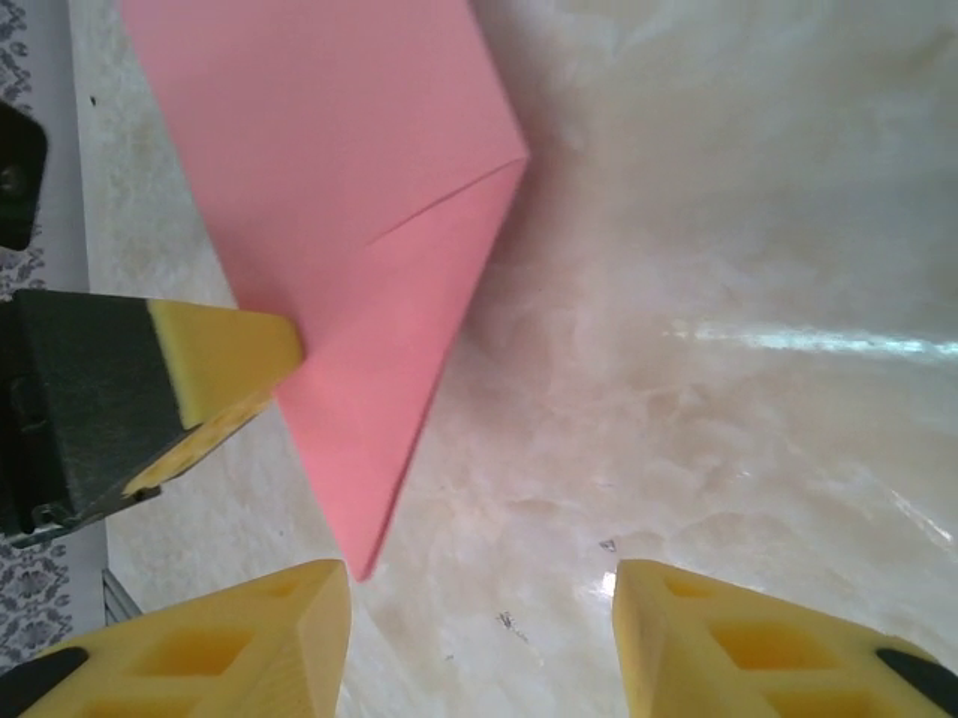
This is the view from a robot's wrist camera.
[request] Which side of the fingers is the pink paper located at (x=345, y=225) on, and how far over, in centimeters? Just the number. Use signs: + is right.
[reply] -3.8
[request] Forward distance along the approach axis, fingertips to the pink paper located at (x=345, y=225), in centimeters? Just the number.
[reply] 9.8
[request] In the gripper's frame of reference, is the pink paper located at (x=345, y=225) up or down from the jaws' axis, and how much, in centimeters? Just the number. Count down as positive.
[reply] -3.6
